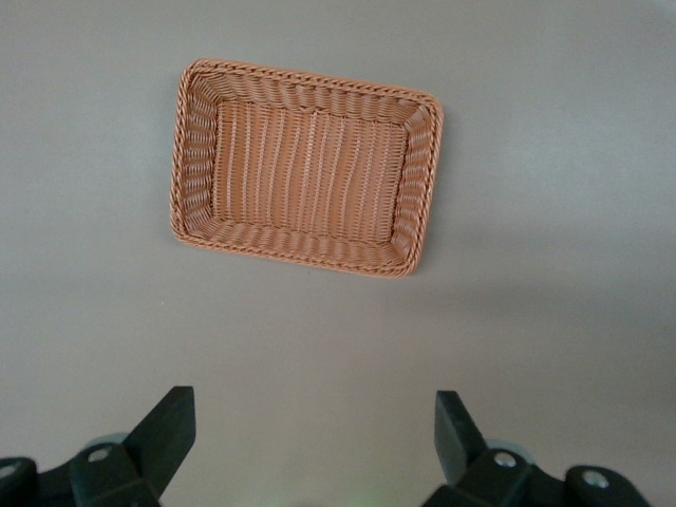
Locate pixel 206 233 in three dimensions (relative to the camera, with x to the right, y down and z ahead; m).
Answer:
(-0.192, -0.034, 0.583)

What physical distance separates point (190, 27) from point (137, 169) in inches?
8.49

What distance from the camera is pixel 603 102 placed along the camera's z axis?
569 mm

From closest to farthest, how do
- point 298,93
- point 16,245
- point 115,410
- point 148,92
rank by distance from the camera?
point 298,93
point 148,92
point 16,245
point 115,410

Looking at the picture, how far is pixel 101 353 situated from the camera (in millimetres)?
659

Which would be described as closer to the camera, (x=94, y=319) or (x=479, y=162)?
(x=479, y=162)

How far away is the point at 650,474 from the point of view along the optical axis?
2.166ft

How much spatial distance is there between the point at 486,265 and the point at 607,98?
11.23 inches

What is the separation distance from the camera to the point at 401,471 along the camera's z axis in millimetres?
676

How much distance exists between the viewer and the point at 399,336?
637 mm

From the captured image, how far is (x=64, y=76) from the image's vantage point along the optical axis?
0.59 metres

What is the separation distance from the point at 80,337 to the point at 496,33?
77.8 cm

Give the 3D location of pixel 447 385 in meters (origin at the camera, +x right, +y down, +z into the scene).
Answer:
(0.168, 0.201, 0.647)

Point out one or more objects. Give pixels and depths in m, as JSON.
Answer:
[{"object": "empty brown wicker basket", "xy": [307, 78], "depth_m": 0.520}]

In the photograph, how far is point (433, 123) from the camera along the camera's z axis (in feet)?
1.72

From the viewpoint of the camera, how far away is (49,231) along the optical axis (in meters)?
0.63

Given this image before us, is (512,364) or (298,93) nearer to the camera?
(298,93)

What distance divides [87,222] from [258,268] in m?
0.27
